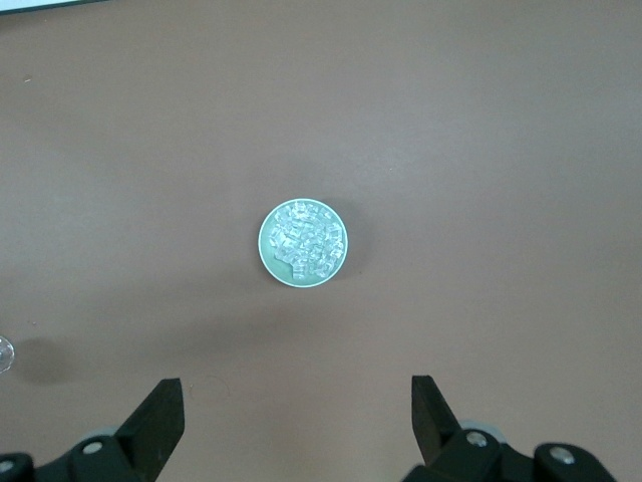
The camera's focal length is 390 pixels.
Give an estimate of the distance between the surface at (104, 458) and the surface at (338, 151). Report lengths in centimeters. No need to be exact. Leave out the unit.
56
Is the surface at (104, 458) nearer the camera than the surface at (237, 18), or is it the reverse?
surface at (104, 458)
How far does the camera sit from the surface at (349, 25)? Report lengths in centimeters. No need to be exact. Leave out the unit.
60
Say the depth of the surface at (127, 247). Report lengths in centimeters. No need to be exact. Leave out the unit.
64
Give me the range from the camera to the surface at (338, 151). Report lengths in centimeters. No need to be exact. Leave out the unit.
62
